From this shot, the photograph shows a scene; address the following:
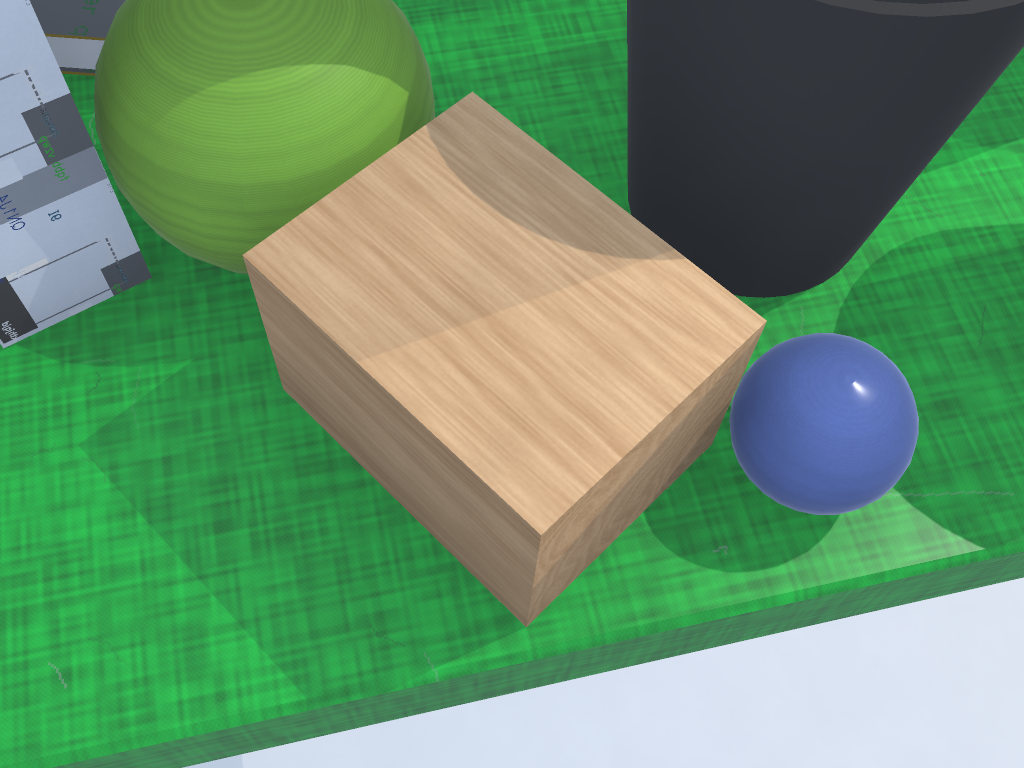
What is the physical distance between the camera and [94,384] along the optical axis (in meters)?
0.261

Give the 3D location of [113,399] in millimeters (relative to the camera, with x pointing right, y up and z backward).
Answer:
(-94, -4, -259)

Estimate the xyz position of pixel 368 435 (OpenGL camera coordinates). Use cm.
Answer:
(-3.0, -1.1, -23.1)

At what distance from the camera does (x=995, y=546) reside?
249 millimetres

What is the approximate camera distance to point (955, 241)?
0.291 metres

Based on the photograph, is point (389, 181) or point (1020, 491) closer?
point (389, 181)

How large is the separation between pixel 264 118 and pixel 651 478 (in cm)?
10.9

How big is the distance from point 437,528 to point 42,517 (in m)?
0.089

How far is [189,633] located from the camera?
0.233 meters

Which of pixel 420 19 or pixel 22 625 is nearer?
pixel 22 625

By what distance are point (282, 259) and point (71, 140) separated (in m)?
0.055

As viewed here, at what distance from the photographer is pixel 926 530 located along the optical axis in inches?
9.86

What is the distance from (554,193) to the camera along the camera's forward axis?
0.225 meters

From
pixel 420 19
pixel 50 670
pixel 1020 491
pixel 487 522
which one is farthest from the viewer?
pixel 420 19

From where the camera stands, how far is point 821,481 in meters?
0.225

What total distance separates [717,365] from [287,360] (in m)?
0.095

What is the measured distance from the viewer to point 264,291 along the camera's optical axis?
22.0 centimetres

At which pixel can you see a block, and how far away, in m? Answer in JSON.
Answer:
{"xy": [500, 347], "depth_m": 0.206}
